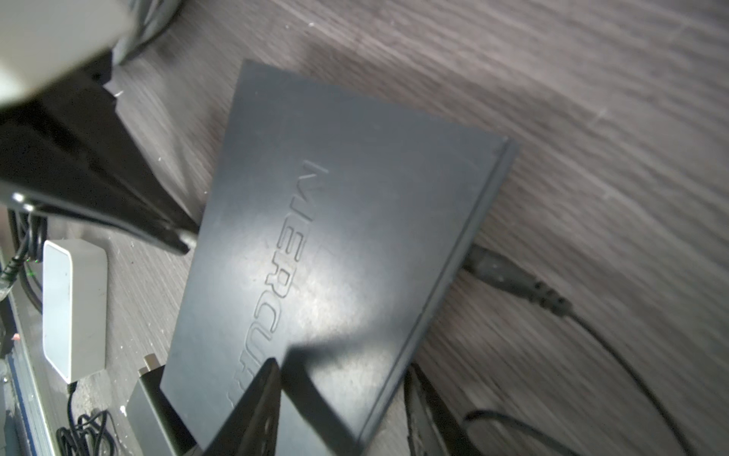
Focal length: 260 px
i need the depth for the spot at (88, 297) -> 212 millimetres.
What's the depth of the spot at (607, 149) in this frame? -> 71 millimetres.
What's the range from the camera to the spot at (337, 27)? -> 109 millimetres.
